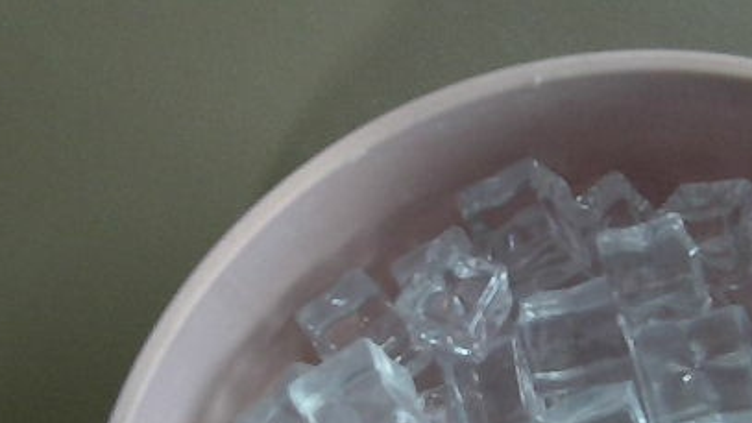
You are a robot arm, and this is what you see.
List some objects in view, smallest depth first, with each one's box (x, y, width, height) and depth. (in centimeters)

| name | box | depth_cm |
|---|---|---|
| clear plastic cube | [597, 214, 113, 109] | 18.2 |
| clear plastic cube | [395, 249, 119, 109] | 18.7 |
| clear plastic cube | [458, 159, 133, 135] | 19.4 |
| clear plastic cube | [296, 270, 133, 103] | 20.0 |

